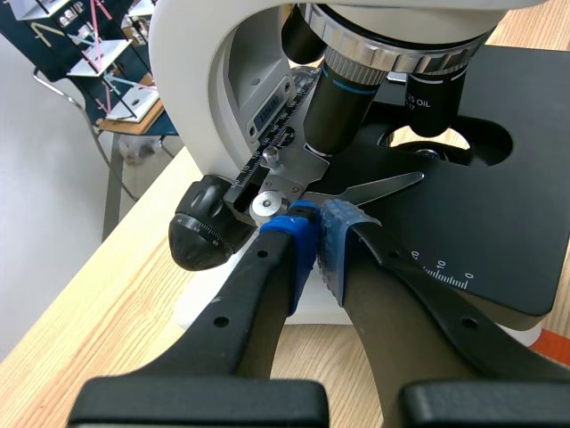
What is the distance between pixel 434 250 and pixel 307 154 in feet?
0.23

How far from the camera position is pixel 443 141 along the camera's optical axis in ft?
1.26

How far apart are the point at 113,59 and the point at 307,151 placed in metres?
1.02

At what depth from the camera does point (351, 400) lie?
0.27 meters

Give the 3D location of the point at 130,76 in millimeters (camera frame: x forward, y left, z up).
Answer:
(1114, 505, 463)

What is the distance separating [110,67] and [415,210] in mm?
1132

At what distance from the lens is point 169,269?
1.248 ft

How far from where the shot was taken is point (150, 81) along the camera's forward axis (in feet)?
3.74

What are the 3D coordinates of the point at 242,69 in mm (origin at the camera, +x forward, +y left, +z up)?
(181, 23, 78)

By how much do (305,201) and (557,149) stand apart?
102mm

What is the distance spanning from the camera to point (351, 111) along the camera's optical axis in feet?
0.41

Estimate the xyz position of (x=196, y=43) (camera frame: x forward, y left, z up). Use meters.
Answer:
(0.133, 0.035, 0.068)

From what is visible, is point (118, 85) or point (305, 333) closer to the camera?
point (305, 333)

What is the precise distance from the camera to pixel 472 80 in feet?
0.55

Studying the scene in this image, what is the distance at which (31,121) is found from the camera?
44.62 inches

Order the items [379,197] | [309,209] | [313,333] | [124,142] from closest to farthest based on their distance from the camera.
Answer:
[309,209] → [379,197] → [313,333] → [124,142]

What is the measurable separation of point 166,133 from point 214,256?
862 mm

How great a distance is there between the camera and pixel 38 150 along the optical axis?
1.15 m

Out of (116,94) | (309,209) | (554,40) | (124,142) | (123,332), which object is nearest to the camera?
(309,209)

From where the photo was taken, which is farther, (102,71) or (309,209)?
(102,71)

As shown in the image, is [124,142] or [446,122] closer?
[446,122]

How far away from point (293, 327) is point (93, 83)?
3.461 feet

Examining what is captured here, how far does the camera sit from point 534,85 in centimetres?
15.7
